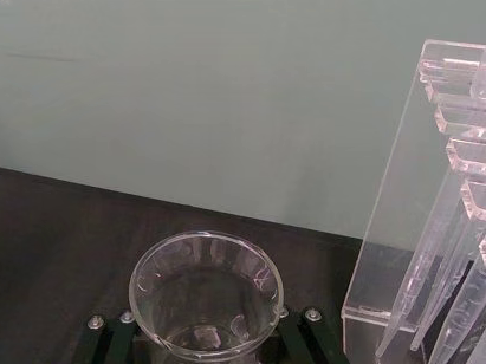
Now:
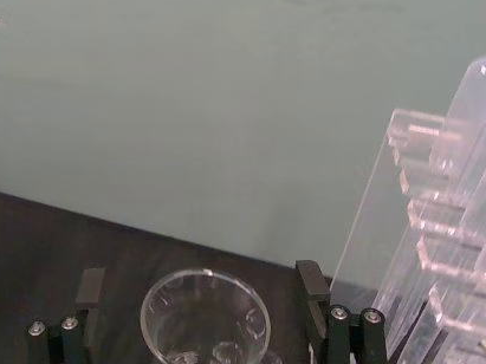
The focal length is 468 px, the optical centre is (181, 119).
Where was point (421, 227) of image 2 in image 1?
[465, 169]
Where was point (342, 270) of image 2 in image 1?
[372, 231]
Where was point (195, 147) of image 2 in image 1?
[214, 113]
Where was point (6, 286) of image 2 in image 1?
[17, 264]
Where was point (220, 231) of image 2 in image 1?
[246, 199]
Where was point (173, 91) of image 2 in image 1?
[187, 57]
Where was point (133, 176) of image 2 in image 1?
[153, 148]
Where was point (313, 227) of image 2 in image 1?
[344, 190]
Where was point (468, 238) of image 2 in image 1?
out of view
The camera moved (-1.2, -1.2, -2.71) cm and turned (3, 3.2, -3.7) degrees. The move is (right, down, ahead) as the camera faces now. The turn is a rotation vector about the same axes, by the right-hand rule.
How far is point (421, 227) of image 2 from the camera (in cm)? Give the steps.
In image 1: (465, 169)
Lens distortion: small
With the camera's turn undone = (465, 169) rotated by (-3, -3.2, 3.7) degrees = (428, 209)
Disparity in y = 209 − 227 = -18 px
Pixels from centre = 209 − 119 = 90 px
Depth = (focal length × move down − pixels from centre × move ahead) / disparity = (468 × (-1.2) − 90 × (-2.71)) / (-18) = (-561.6 − (-243.9)) / (-18) = -317.7 / (-18) = 17.6 cm
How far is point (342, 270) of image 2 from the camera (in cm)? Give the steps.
In image 1: (372, 231)
Lens distortion: small
With the camera's turn undone = (372, 231) rotated by (-3, -3.2, 3.7) degrees = (336, 266)
Disparity in x = 336 − 342 = -6 px, too small to triangulate
Depth ≈ 74.4 cm
